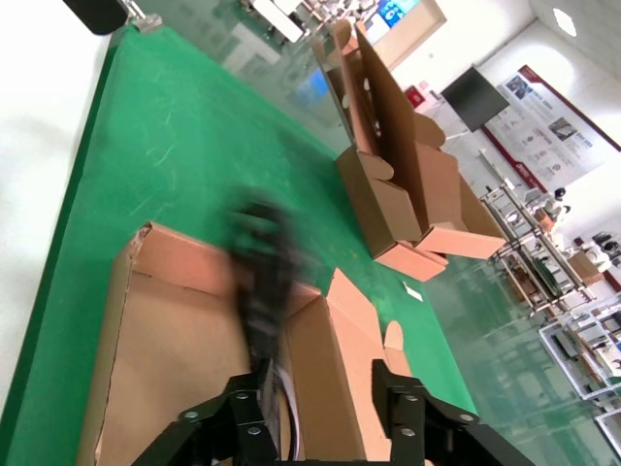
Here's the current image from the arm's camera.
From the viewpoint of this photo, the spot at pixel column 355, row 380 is 317 millimeters away.
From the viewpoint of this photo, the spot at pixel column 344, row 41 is 556 millimeters away.
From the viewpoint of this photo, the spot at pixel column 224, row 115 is 547 millimeters away.
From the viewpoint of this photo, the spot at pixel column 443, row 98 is 5490 millimeters away.
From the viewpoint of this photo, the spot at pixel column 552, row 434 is 2435 millimeters away.
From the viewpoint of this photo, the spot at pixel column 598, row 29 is 4557 millimeters away.
